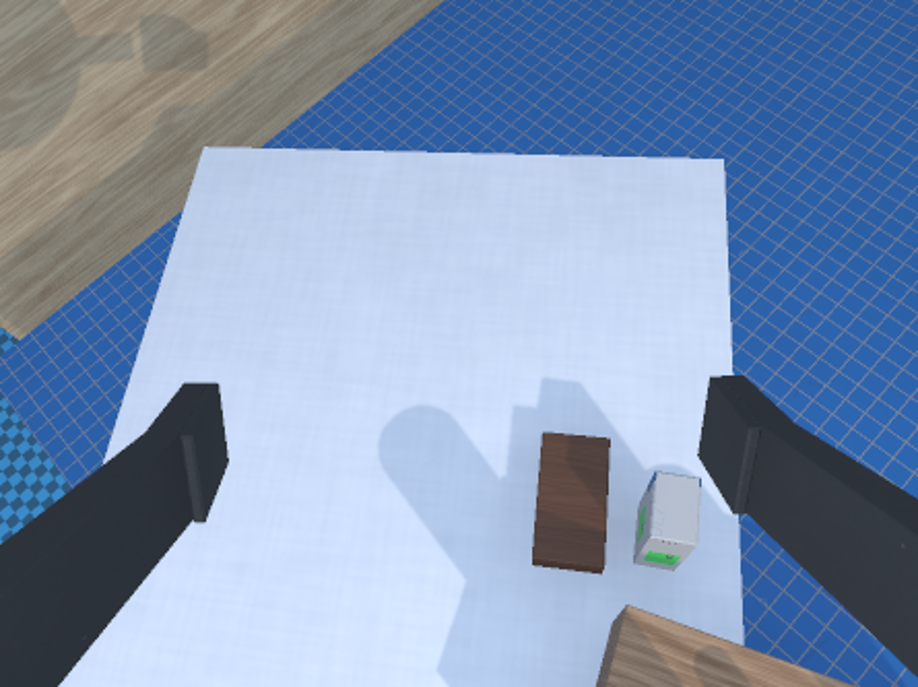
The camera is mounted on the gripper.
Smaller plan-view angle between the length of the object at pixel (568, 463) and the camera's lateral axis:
83 degrees
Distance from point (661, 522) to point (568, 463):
7 centimetres
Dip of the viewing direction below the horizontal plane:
64 degrees
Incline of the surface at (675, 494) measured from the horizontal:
0 degrees
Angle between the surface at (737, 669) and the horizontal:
0 degrees
